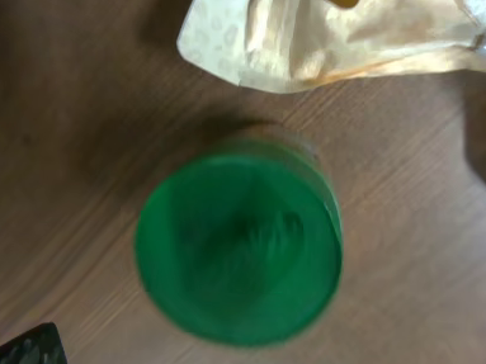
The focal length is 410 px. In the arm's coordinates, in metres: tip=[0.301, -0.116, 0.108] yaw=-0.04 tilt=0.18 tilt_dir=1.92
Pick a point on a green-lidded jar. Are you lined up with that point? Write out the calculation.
Green-lidded jar: at (239, 228)
Spot straight below the gripper: (286, 278)
Error right in the image ≈ -0.015 m
Error up in the image ≈ 0.015 m
Image right, in the arm's axes = (cos(yaw), sin(yaw)) = (cos(-0.04), sin(-0.04)) = (0.999, -0.040)
Image up, in the arm's axes = (-sin(yaw), cos(yaw)) = (0.040, 0.999)
Move = error right × image right + error up × image up = -0.015 × (0.999, -0.040) + 0.015 × (0.040, 0.999) = (-0.014, 0.016) m
New position = tip + move = (0.301, -0.116) + (-0.014, 0.016) = (0.287, -0.100) m
Length of the move = √((-0.014)² + 0.016²) = 0.021 m
Lined up (within 0.02 m)? 0.021 ≥ 0.02, so no
